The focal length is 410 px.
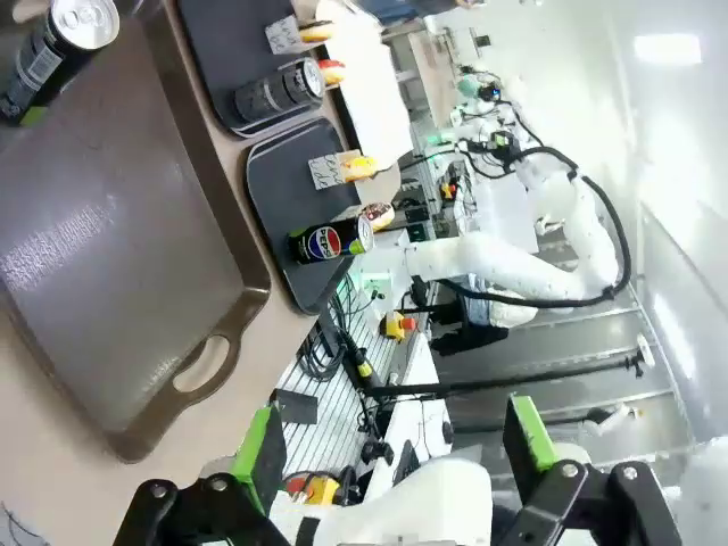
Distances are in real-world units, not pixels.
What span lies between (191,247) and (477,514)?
0.42 metres

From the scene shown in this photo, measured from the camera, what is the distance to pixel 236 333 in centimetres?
41.9

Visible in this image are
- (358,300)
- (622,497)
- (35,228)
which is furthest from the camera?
(358,300)

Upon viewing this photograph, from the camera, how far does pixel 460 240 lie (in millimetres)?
1078

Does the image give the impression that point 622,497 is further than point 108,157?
No

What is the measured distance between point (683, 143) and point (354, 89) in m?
3.00

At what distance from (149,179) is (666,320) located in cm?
399.2

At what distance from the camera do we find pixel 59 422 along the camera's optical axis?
23.5 centimetres

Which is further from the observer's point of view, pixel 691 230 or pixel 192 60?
pixel 691 230

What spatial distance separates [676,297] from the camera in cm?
281.9

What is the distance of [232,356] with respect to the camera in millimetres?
393

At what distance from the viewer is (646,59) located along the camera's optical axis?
2462mm

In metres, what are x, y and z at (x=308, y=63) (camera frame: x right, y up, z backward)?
(-0.067, 0.262, -0.452)

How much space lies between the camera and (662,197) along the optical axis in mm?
2844

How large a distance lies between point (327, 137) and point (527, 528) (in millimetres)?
749

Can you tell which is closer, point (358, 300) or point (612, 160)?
point (358, 300)

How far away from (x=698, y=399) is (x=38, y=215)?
3.82 metres

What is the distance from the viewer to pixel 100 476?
0.843 feet

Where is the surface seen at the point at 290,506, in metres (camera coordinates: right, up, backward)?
(-0.106, -0.330, -0.530)

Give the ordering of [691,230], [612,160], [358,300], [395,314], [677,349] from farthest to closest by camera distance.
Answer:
[612,160] → [677,349] → [691,230] → [395,314] → [358,300]

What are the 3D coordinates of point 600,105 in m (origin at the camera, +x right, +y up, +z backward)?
(2.125, 1.563, -3.057)

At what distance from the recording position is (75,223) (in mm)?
275

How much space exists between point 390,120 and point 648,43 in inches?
116.79
